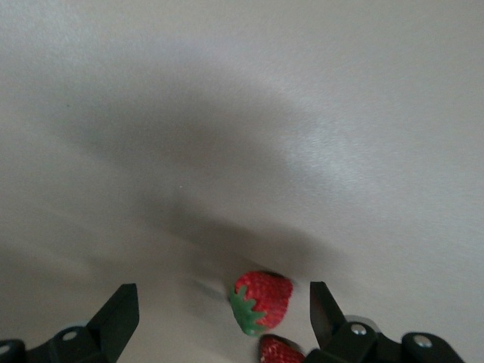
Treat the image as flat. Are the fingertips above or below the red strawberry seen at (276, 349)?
above
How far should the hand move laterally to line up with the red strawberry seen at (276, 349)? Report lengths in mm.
right by 30 mm
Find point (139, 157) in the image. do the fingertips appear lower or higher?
lower
